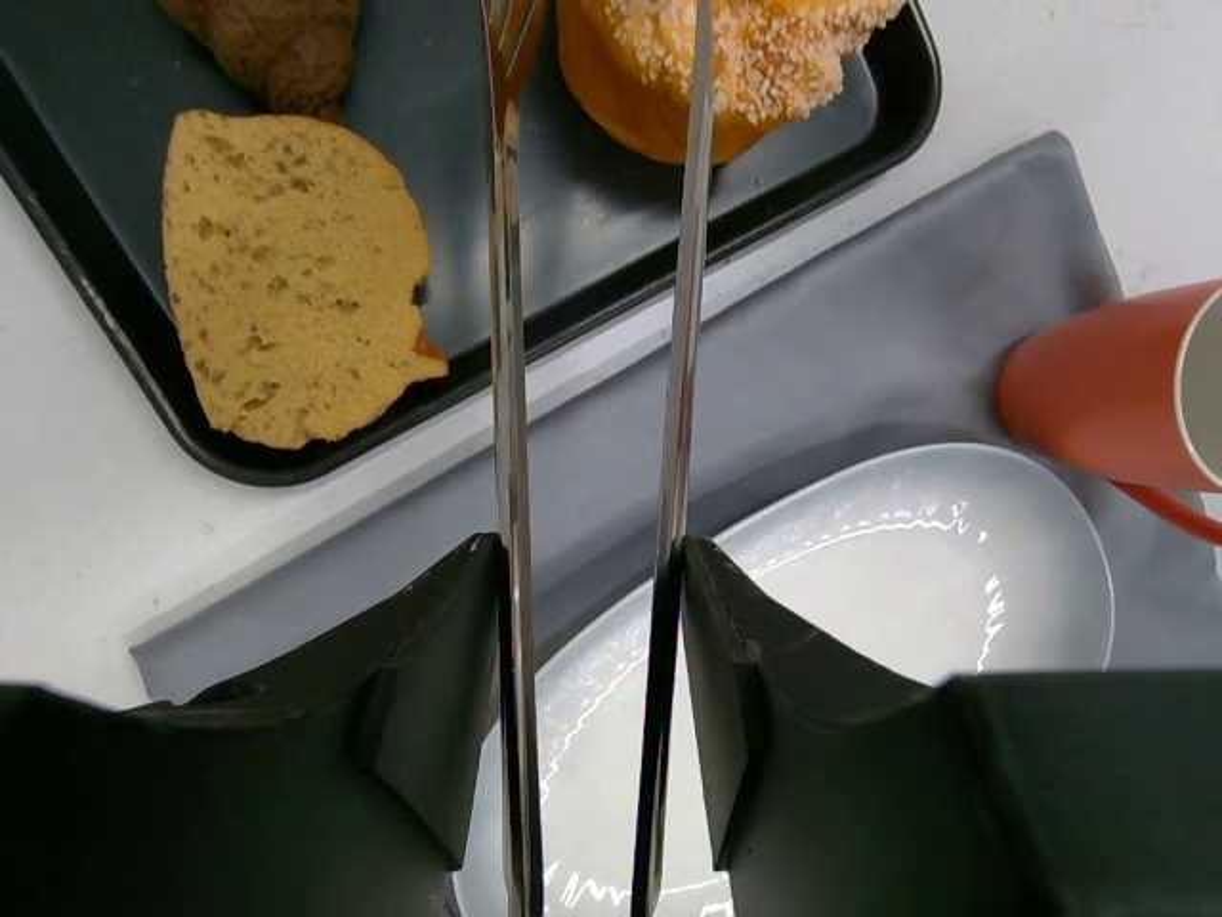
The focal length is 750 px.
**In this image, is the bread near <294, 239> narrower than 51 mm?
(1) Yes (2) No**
(2) No

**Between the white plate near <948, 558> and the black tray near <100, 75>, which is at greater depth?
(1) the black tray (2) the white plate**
(2) the white plate

